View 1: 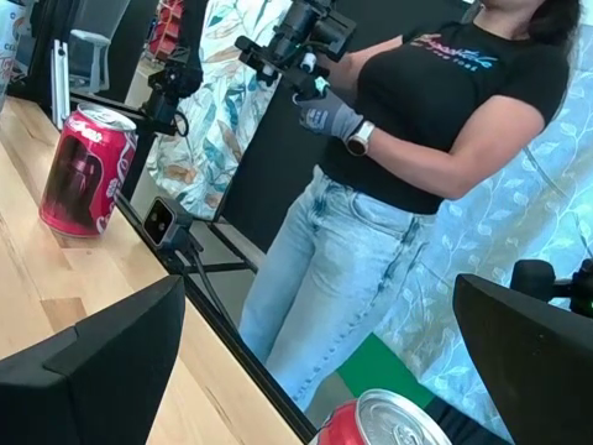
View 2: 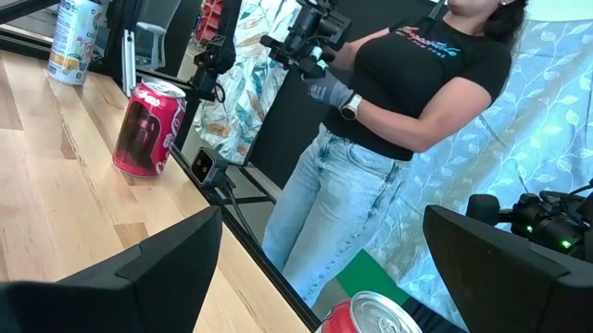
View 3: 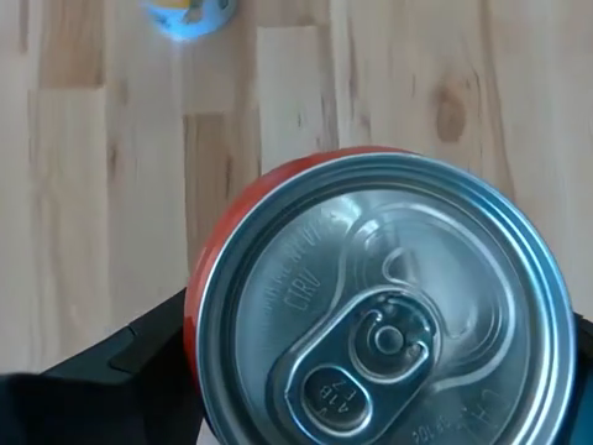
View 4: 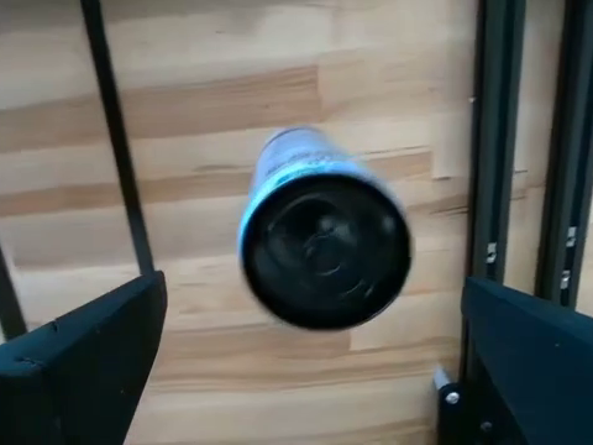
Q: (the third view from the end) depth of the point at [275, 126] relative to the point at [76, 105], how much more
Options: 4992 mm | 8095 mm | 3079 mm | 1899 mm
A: 1899 mm
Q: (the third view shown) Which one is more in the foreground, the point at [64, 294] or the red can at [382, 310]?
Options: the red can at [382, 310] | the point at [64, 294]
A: the red can at [382, 310]
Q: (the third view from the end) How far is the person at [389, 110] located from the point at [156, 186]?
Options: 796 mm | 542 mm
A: 542 mm
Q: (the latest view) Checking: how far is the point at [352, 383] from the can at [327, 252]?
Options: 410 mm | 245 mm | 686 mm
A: 245 mm
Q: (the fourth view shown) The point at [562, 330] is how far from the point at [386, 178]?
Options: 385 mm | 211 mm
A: 211 mm
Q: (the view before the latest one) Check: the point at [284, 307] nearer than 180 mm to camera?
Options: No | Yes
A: Yes
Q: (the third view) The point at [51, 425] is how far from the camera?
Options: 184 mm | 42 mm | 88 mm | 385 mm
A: 42 mm
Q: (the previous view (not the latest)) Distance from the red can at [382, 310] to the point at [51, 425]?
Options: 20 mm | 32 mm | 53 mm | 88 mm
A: 53 mm
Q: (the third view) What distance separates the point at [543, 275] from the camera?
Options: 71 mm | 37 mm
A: 71 mm
